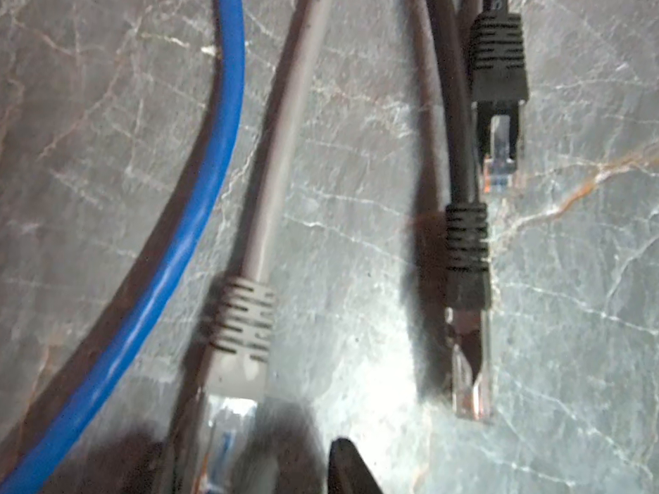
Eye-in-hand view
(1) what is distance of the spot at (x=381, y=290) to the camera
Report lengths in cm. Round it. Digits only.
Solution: 12
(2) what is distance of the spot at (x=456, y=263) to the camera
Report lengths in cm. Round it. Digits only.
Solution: 11
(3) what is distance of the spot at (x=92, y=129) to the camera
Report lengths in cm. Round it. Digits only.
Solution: 10
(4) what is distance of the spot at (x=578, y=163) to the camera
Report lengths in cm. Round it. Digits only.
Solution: 14
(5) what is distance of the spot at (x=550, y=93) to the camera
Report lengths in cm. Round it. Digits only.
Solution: 14
